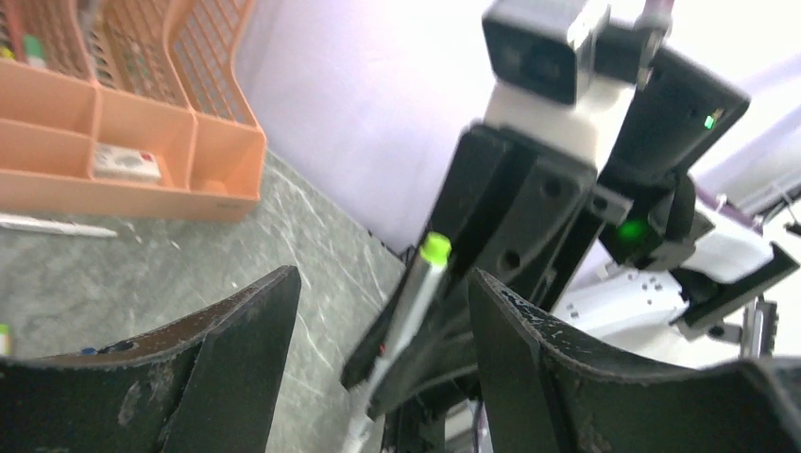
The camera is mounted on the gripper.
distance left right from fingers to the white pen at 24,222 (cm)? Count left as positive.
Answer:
+27.2
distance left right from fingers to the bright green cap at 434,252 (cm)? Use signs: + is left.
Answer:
-1.9
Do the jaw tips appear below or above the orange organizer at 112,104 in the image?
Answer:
below
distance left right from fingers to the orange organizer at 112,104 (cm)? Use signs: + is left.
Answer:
+23.7
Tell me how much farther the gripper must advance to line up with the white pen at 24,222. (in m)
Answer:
0.108
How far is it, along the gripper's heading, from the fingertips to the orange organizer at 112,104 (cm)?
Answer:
21.2
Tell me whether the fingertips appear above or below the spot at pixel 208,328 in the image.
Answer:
above
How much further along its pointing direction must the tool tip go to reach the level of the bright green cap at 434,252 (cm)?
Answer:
0.5
